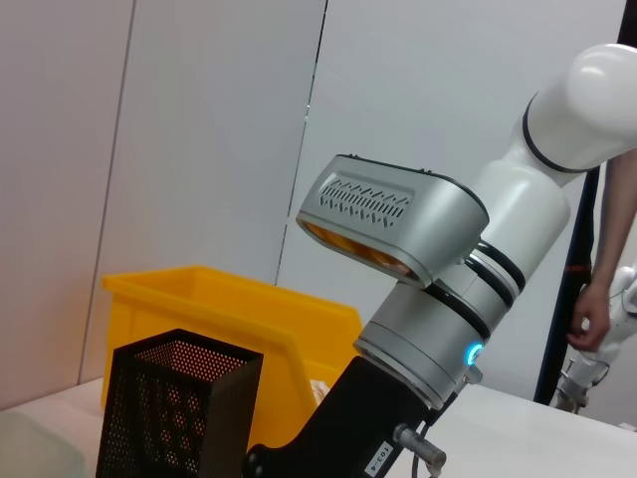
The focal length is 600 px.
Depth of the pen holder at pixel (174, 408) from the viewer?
About 363 mm.
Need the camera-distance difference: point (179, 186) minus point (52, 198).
About 155 mm.
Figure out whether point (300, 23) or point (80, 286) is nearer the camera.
Point (80, 286).
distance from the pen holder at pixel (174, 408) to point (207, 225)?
About 385 mm.
